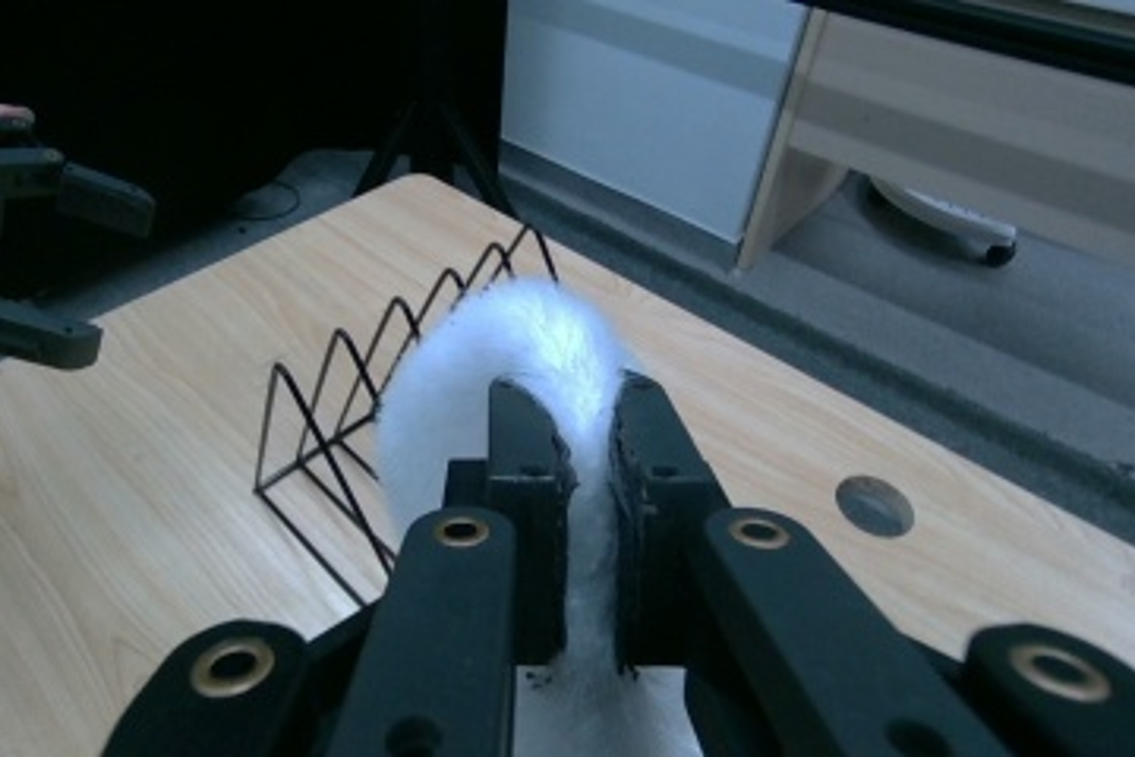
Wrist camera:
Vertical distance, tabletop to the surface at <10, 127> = 9.1 inches
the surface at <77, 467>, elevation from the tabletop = 0.0 inches
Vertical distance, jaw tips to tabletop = 11.4 inches
